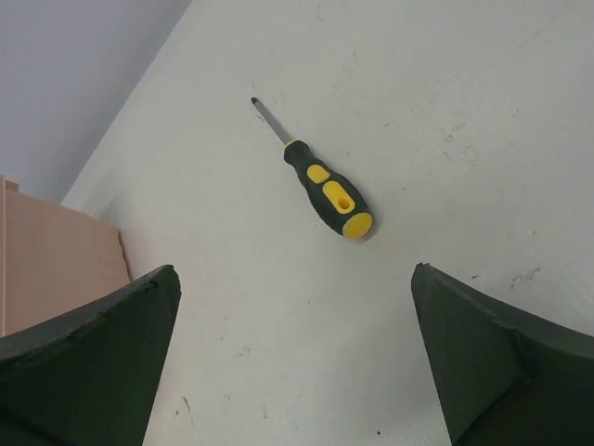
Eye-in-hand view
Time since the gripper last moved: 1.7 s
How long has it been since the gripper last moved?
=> It has been 1.7 seconds since the gripper last moved.
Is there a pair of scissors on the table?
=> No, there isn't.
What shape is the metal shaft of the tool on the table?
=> It is a long, thin, straight rod.
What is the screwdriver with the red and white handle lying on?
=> The screwdriver's handle is actually dark green and yellow, and it is lying on a pale, flat surface.
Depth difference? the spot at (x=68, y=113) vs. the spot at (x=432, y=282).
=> 47.2 cm.
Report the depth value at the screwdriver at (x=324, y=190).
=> 26.1 cm.
